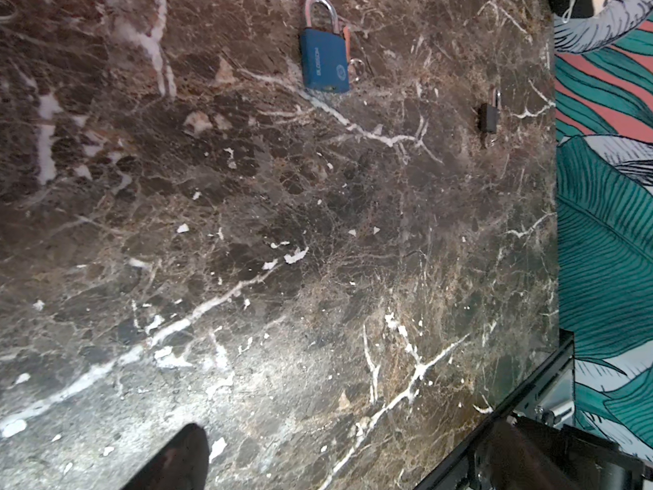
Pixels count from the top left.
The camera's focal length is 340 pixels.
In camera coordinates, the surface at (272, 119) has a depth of 9.3 inches.
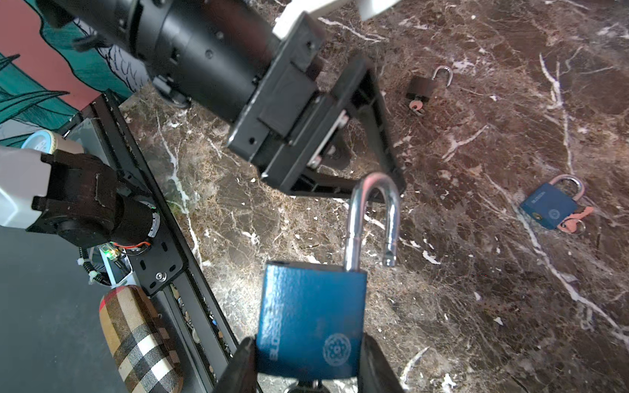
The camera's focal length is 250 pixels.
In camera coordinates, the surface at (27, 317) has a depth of 14.7 inches.
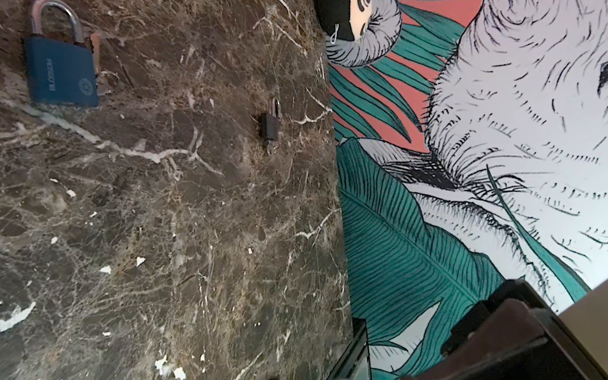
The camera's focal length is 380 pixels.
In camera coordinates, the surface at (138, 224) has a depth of 12.1 inches.
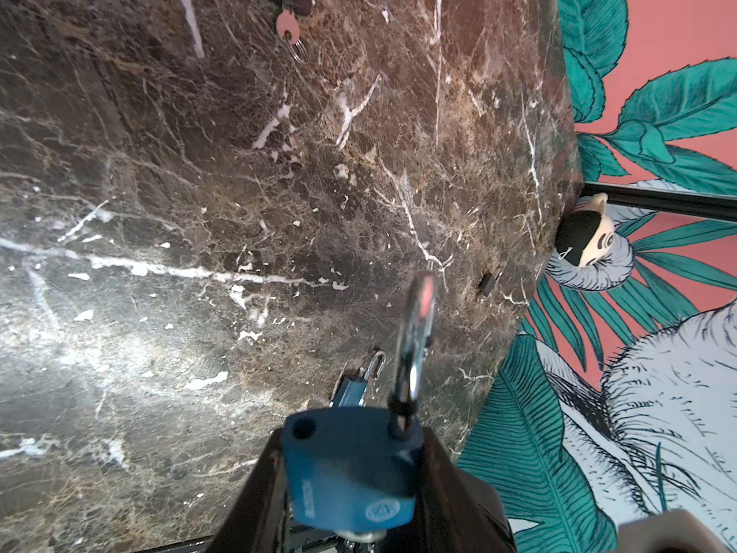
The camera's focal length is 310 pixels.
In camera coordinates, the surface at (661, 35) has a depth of 17.5 inches.
